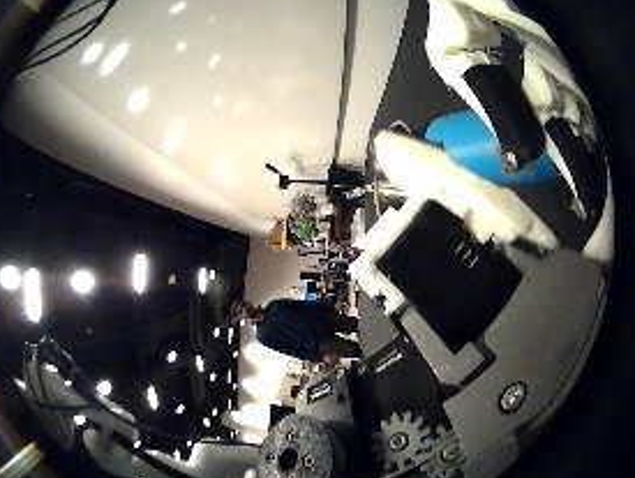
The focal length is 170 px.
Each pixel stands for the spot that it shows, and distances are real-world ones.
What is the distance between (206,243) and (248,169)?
3.994 m

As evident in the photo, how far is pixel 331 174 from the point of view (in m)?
1.054

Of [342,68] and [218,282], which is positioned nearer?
[342,68]

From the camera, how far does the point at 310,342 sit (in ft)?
4.395

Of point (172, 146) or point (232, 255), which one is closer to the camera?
point (172, 146)

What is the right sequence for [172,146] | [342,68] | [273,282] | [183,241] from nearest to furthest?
[342,68]
[172,146]
[183,241]
[273,282]

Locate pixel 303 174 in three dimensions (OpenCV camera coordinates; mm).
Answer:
(-95, -473, 1241)

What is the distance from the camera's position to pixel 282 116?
673mm

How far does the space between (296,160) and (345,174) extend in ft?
1.056

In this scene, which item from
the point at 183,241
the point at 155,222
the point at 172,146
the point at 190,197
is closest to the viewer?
the point at 172,146

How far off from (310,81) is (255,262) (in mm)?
6385

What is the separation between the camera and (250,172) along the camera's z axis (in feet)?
4.089

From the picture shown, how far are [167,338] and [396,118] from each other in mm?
5263

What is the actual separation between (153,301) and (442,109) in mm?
4643

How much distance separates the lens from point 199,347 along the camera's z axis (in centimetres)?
360.5

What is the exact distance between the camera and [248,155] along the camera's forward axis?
1.012 metres

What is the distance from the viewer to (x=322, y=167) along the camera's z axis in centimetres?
112.5

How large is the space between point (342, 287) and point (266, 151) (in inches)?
171.69

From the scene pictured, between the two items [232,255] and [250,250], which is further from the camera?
[250,250]

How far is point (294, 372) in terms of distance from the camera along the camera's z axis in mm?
4615

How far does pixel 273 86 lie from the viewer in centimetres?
50.3

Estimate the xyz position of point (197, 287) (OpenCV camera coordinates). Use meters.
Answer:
(-3.030, 1.304, 3.854)

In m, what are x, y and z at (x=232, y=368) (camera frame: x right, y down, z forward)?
(-3.187, 5.197, 5.560)
